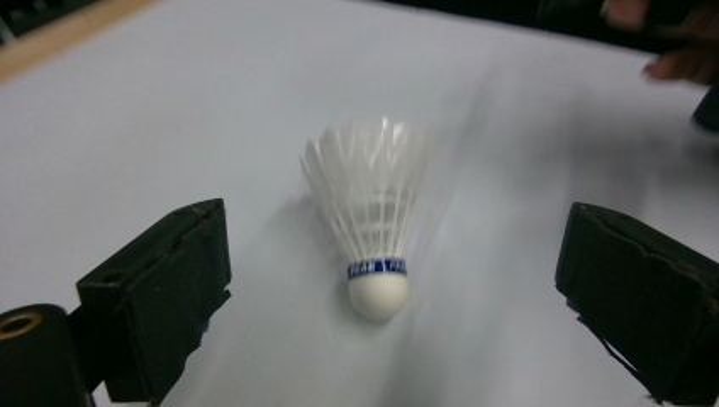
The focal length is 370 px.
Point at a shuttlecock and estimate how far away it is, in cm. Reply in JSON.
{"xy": [370, 223], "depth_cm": 15.7}
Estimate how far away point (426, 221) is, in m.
0.200
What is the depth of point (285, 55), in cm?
31.1
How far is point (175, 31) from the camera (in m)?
0.334
